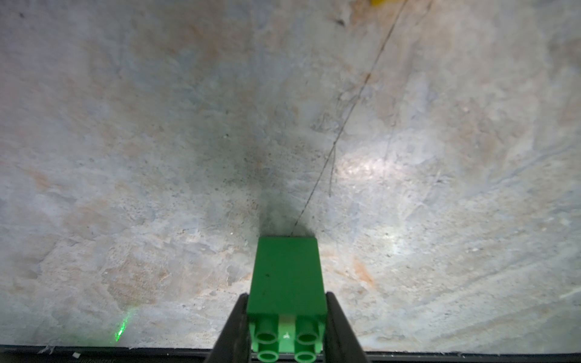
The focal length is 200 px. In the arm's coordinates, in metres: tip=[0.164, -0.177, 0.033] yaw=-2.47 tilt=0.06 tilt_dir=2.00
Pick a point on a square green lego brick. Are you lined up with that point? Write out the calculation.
Square green lego brick: at (287, 276)
Spot straight below the gripper: (287, 300)
Error right in the picture: about 0.000 m
Error up in the picture: about 0.011 m
Picture right, in the arm's axes = (cos(yaw), sin(yaw)) = (cos(-2.47), sin(-2.47)) = (-0.783, -0.622)
Picture up, in the arm's axes = (-sin(yaw), cos(yaw)) = (0.622, -0.783)
Move = error right * picture right + error up * picture up = 0.000 * (-0.783, -0.622) + 0.011 * (0.622, -0.783) = (0.007, -0.009) m
Target = tip + move = (0.164, -0.177) + (0.007, -0.009) = (0.171, -0.186) m
Length of the move = sqrt(0.007^2 + (-0.009)^2) = 0.011 m
Lined up (within 0.02 m)? 0.011 < 0.02, so yes
